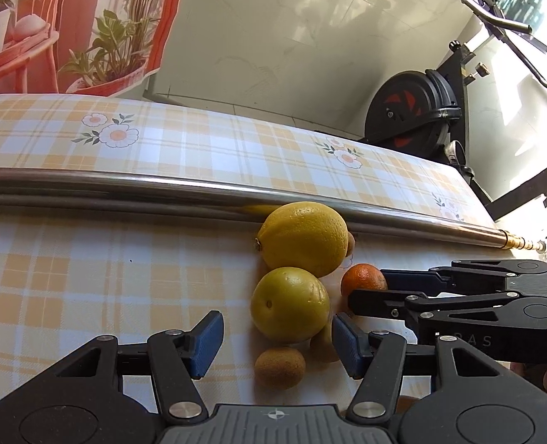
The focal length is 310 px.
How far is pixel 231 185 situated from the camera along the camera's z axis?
22.4cm

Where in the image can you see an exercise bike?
(417, 108)

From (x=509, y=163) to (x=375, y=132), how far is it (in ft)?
1.97

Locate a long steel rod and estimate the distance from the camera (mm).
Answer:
[115, 190], 191 mm

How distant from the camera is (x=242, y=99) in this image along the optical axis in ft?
4.33

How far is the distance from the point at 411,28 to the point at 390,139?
1.956 ft

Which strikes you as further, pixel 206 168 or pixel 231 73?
pixel 231 73

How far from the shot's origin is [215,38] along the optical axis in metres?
1.06

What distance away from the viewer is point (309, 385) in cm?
17.5

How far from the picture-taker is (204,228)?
226 millimetres

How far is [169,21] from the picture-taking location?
0.83 m

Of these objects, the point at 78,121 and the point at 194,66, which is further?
the point at 194,66

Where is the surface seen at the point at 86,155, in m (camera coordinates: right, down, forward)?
(-0.161, -0.060, 0.229)

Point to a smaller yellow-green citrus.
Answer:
(289, 303)

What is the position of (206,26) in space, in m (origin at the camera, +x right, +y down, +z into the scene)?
(-0.256, -0.754, 1.009)

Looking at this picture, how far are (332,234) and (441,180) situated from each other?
37.3 centimetres

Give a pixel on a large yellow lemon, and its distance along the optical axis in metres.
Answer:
(304,238), 0.194 metres

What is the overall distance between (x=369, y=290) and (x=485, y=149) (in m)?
1.23

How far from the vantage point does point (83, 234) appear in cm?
18.3

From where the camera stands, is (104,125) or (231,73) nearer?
(104,125)

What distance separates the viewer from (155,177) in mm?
202
